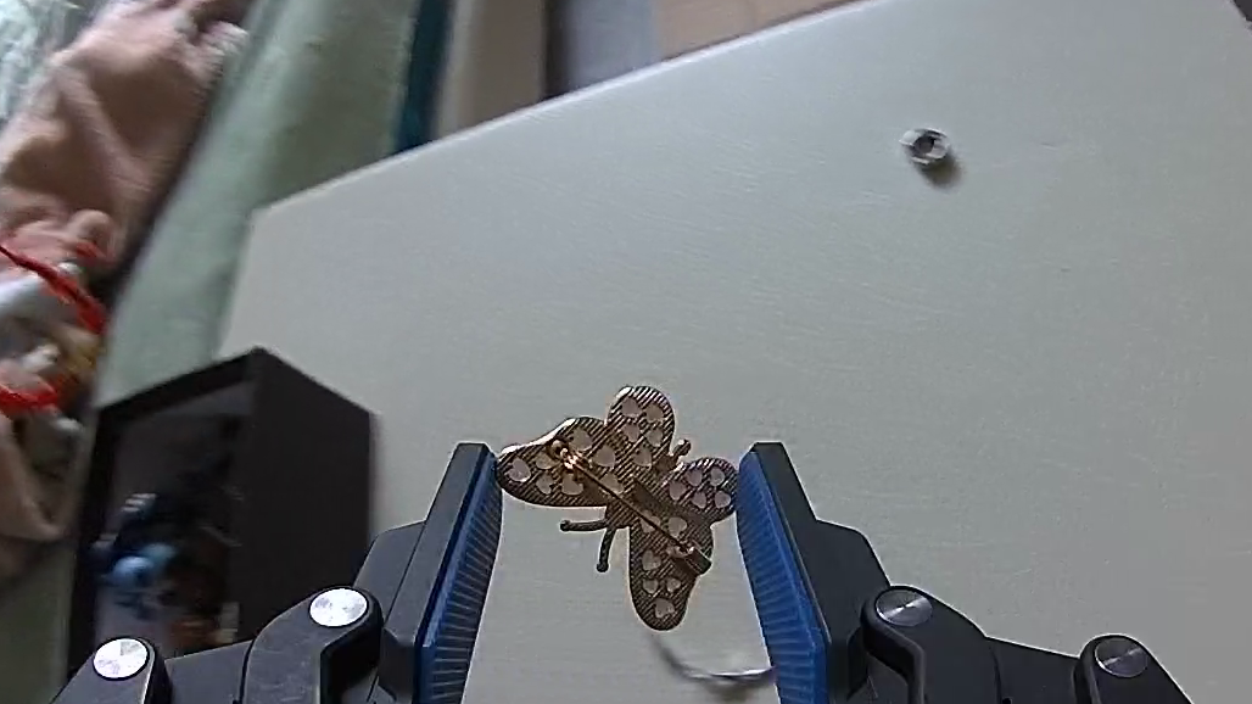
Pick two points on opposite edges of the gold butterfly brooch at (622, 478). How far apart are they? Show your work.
Real span ≈ 3.5 cm
Edge pixels: (563, 422), (710, 562)
Span in the image = √((710 - 563)² + (562 - 422)²) = 203 px
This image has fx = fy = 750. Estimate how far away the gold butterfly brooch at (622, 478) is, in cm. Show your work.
Distance = focal length × real span / span in the image = 750 × 3.5 / 203 = 12.9 cm
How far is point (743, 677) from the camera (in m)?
0.17
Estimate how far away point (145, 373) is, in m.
0.35
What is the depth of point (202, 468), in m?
0.25
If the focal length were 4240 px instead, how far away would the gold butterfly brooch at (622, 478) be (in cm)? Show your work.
Distance = focal length × real span / span in the image = 4240 × 3.5 / 203 = 73.1 cm
